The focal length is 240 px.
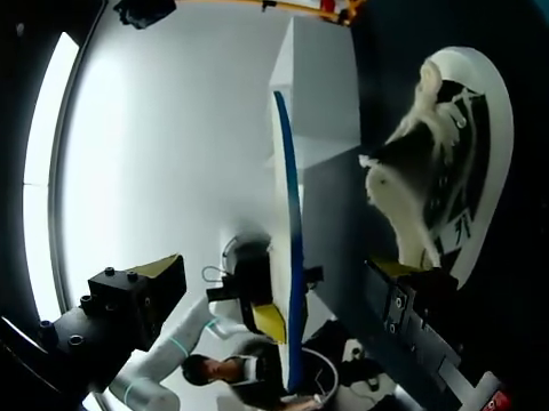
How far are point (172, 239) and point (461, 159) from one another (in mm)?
1704

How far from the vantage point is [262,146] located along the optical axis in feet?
5.373

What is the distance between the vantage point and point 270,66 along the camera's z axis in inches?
64.26

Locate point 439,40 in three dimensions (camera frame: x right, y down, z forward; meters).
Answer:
(0.210, -0.198, 0.195)

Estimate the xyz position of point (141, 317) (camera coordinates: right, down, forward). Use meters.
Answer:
(-0.045, 0.040, 0.068)

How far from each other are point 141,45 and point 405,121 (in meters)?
2.229

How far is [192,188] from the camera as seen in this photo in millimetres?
1594

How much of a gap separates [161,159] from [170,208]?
1.163 feet

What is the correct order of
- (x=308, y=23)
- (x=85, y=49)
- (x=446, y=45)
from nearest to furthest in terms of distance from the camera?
(x=446, y=45) < (x=308, y=23) < (x=85, y=49)

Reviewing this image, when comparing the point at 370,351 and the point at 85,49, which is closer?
the point at 370,351

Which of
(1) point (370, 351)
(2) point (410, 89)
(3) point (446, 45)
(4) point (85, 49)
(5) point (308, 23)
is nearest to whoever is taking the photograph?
(3) point (446, 45)

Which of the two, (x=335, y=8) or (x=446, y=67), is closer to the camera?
(x=446, y=67)

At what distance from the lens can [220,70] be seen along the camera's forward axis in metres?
1.588

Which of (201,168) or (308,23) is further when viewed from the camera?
(201,168)

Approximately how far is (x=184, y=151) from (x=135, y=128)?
1.490ft

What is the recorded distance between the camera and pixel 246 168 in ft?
5.353

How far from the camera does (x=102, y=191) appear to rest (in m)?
1.509

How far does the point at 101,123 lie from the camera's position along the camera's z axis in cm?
148.5

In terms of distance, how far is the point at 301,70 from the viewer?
0.403 metres

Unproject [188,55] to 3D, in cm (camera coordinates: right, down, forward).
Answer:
(-69.4, -116.7, 155.0)

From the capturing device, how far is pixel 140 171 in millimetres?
1542

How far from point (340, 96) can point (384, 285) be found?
16.47 inches

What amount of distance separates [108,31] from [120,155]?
1.362m
